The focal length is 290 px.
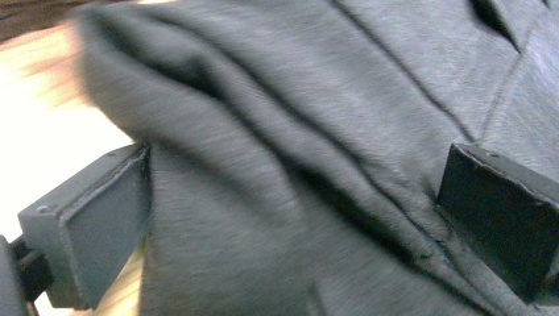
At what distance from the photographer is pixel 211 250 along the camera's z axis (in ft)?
0.284

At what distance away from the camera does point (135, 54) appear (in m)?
0.090

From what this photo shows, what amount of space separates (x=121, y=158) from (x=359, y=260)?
0.081 m

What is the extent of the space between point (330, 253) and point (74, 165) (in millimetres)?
89

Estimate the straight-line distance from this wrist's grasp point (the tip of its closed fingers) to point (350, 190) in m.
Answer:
0.027

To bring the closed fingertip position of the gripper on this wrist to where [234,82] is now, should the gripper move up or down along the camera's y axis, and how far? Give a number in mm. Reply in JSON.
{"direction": "up", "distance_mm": 21}

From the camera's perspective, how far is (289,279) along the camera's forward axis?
89 millimetres

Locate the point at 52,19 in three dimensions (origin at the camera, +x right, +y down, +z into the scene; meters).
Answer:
(-0.083, -0.051, 0.103)

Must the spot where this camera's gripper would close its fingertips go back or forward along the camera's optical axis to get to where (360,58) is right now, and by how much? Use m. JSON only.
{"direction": "forward", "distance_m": 0.026}

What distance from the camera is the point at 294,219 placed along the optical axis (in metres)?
0.091

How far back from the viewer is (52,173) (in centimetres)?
9.1

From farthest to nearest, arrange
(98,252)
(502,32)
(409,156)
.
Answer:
(502,32)
(409,156)
(98,252)

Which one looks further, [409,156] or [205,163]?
[409,156]

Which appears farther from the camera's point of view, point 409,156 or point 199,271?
point 409,156

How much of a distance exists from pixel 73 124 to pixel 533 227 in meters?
0.135

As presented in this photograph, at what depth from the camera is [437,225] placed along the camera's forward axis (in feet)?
0.320

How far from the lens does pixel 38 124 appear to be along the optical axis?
0.094 m

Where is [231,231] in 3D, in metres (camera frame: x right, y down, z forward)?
(-0.015, 0.023, 0.089)

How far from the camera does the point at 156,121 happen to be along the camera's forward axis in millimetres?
88

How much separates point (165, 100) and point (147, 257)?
0.156 ft

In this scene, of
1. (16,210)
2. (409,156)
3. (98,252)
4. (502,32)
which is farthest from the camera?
(502,32)

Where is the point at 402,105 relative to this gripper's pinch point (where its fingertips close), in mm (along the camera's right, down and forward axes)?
(51, -19, 21)

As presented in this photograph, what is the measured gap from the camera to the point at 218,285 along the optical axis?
8.5 centimetres

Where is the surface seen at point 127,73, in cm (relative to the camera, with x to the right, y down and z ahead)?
(-4.6, -2.6, 8.7)

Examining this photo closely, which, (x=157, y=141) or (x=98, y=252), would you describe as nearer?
(x=98, y=252)

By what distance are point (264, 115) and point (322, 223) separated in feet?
0.135

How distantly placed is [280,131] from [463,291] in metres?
0.084
